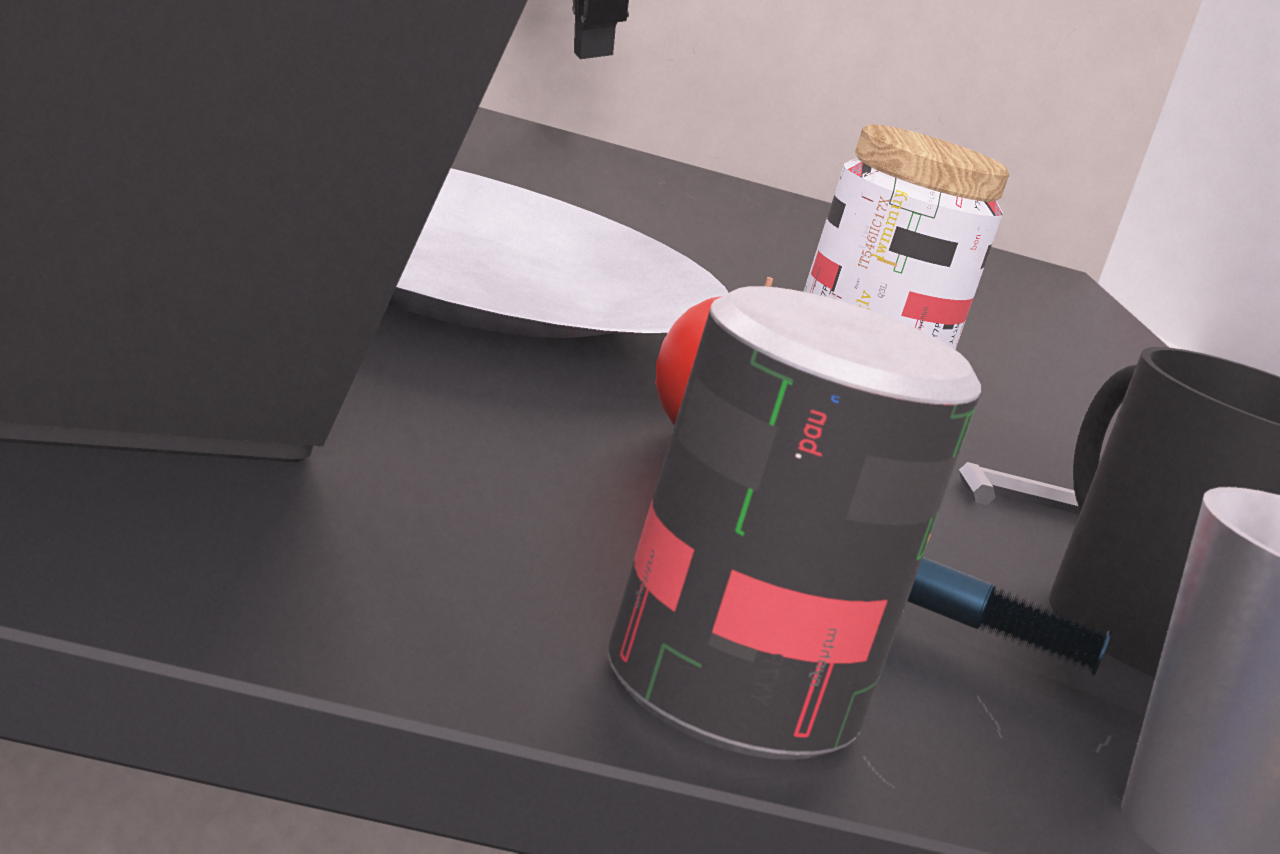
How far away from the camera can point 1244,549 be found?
0.463 meters

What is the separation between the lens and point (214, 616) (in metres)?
0.469

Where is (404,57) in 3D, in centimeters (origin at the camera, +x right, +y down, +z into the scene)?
(-6.3, -9.8, 48.4)

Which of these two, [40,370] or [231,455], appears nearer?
[40,370]

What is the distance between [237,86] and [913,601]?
0.270 meters

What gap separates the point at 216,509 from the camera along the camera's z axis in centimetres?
53.2

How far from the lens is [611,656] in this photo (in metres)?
0.498

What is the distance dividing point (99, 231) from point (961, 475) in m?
0.400

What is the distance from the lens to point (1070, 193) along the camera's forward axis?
1355mm

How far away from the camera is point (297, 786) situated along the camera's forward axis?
44.9 cm

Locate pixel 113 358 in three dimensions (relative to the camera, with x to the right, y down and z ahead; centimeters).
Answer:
(-15.2, -2.0, 52.6)

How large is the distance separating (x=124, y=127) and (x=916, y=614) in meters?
0.300

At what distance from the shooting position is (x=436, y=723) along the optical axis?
1.472 ft

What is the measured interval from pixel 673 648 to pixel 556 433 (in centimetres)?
21.8

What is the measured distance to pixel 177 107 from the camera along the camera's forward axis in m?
0.472

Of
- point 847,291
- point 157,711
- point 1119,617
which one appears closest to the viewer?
point 157,711

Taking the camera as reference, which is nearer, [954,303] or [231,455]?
[231,455]

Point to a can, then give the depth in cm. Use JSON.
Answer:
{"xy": [789, 521], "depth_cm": 45.5}

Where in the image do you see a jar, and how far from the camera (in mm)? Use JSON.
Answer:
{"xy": [910, 230], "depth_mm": 806}
